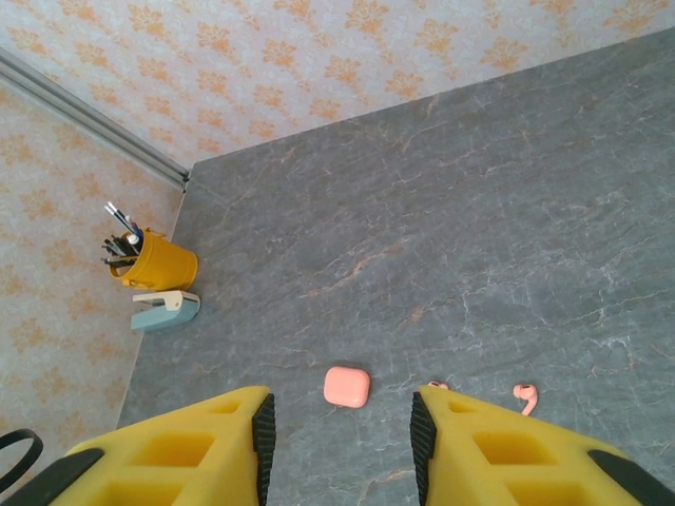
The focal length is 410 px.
Query: Along the viewing direction, how far away is pixel (558, 210)? Answer in cm. Digits only.
Result: 46.7
Query: camera to pixel (384, 40) distance pls
Answer in cm. Digits only.
Result: 55.4
Query: How far back from the lens is pixel (300, 62)? Answer in cm. Digits only.
Result: 61.0
Query: Say the depth of pixel (422, 411). Answer in cm. Digits only.
Result: 8.2
Query: Tell me how far it is between pixel (558, 210) and pixel (422, 411). Answer in cm. Digits only.
Result: 45.5
Query: Where along the depth axis is pixel (359, 386), counting from the camera? Answer in cm. Digits only.
Result: 49.2
Query: How far from the camera would you say pixel (477, 142) is? Answer in cm. Digits only.
Result: 55.7
